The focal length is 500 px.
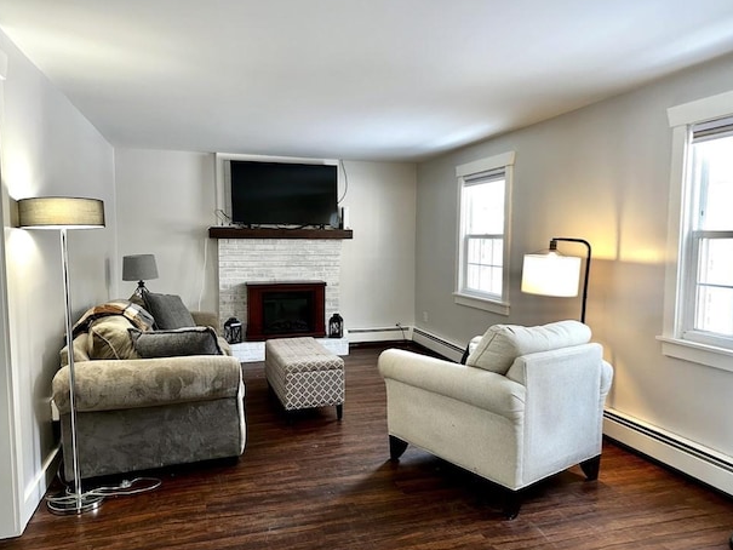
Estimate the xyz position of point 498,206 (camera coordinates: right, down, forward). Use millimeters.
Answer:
(1324, -685, 5055)

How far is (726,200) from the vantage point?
2828mm

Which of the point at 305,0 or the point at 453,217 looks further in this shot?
the point at 453,217

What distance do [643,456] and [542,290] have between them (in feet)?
4.04

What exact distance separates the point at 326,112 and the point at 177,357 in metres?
2.19

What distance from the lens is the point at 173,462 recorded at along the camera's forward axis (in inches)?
116

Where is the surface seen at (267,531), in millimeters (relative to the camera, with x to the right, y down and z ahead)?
(-480, 1239, 2418)

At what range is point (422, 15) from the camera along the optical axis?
2.27 metres

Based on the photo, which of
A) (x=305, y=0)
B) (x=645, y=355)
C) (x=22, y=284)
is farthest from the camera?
(x=645, y=355)

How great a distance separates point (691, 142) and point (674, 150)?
0.33 feet

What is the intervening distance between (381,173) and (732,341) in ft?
14.8

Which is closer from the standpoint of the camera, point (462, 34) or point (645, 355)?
point (462, 34)

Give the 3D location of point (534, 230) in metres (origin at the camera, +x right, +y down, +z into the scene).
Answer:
(1.45, -0.38, 4.34)

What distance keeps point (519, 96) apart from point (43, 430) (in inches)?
144

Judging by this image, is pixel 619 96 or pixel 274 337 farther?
pixel 274 337

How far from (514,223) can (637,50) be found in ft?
6.84

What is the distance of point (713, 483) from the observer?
2.79m

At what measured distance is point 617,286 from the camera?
3.47m

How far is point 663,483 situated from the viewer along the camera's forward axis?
2.89m

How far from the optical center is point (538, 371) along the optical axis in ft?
8.22

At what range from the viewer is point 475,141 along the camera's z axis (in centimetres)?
511

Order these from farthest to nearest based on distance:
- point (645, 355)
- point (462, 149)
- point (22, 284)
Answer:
point (462, 149), point (645, 355), point (22, 284)

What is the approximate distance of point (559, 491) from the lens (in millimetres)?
2820
